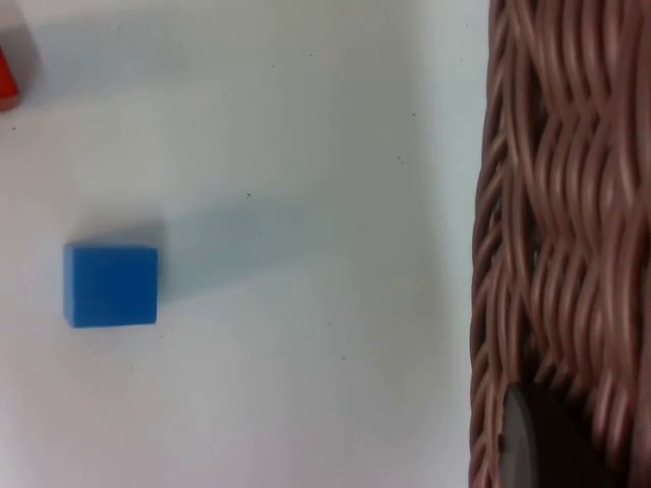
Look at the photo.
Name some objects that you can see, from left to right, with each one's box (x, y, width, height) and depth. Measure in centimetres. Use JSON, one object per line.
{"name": "red block", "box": [0, 49, 19, 62], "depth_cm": 20.8}
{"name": "blue cube", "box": [64, 244, 94, 83], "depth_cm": 22.2}

